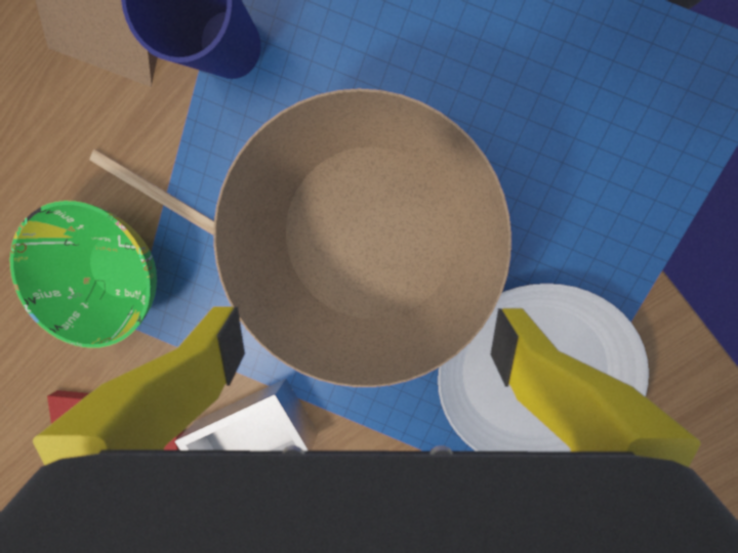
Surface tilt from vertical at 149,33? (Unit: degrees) Roughly 8 deg
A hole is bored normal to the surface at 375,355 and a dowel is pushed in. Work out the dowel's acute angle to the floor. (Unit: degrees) Roughly 14 deg
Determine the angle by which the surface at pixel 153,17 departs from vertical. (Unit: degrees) Roughly 9 deg
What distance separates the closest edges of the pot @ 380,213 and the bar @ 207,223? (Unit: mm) Roughly 50 mm
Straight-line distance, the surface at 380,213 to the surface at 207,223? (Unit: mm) Roughly 161 mm
